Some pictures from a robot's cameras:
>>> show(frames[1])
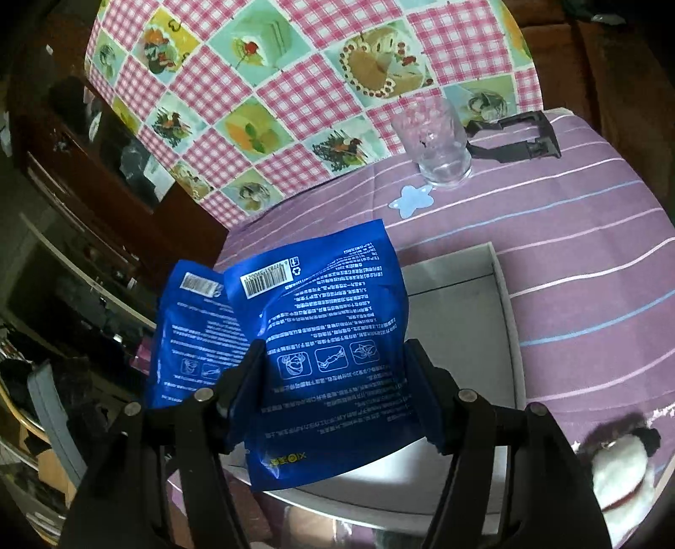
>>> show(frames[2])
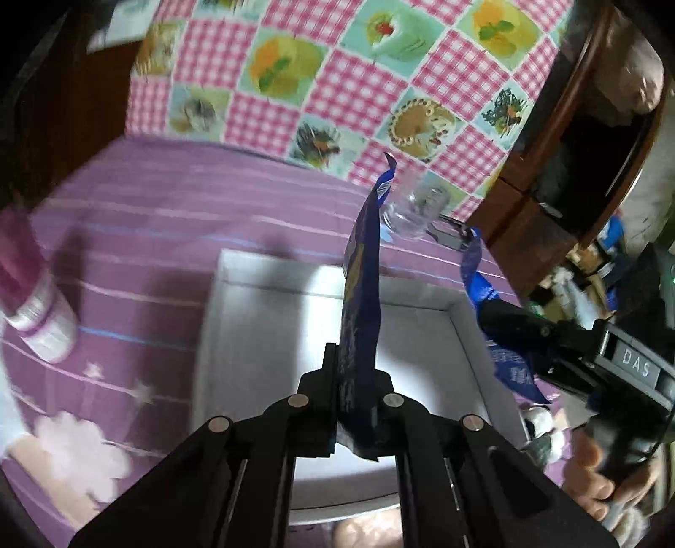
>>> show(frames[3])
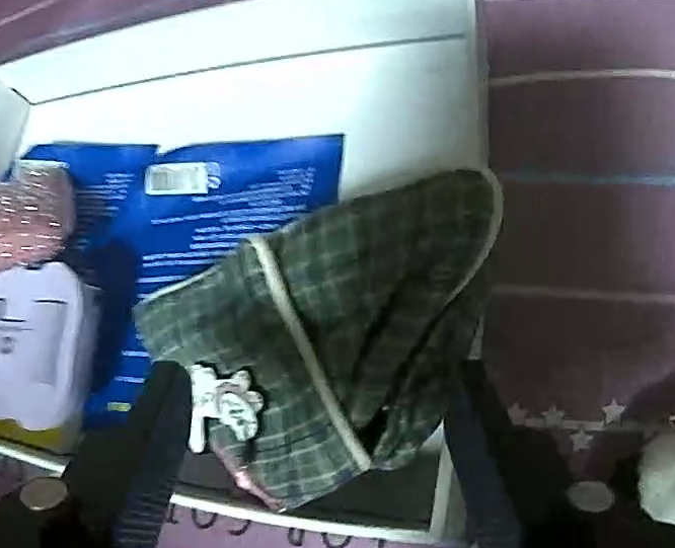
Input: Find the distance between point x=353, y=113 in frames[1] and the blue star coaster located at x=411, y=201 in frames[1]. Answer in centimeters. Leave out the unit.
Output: 17.5
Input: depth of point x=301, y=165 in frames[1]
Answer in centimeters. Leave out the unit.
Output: 46.1
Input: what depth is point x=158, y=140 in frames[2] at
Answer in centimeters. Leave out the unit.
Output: 34.1
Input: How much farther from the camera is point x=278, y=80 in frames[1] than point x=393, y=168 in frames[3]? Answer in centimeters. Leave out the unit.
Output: 5.8
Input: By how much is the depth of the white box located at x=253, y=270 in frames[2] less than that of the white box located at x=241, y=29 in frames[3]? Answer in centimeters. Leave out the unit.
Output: 4.0
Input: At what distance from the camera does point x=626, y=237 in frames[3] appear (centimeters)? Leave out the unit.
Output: 19.6
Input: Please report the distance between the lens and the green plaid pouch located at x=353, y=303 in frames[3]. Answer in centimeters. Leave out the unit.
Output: 15.2
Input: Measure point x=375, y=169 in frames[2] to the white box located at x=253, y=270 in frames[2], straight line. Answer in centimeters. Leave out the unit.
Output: 33.5
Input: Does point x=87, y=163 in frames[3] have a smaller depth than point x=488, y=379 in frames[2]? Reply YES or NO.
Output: NO.
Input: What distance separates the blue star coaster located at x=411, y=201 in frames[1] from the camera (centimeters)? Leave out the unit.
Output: 31.5
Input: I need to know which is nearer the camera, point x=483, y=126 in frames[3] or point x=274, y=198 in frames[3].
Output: point x=483, y=126 in frames[3]
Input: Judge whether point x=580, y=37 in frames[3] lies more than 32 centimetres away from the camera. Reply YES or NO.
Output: NO.
